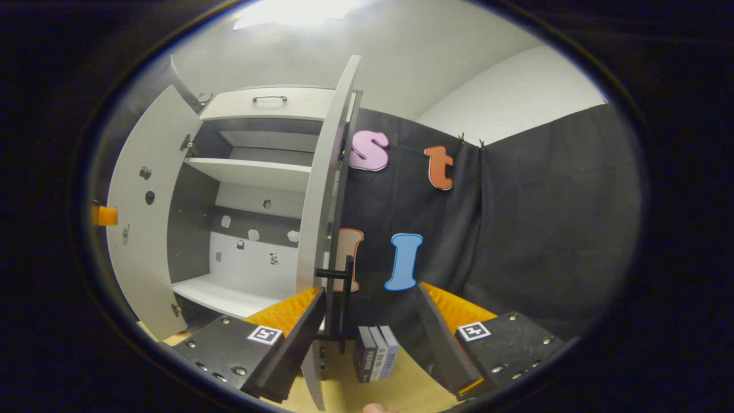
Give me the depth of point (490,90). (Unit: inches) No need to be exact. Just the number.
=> 37
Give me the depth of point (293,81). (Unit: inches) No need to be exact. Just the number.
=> 57
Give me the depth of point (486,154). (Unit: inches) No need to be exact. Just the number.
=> 36
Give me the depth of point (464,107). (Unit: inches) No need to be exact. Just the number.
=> 49
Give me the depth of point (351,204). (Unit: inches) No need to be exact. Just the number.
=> 30
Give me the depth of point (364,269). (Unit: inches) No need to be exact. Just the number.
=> 29
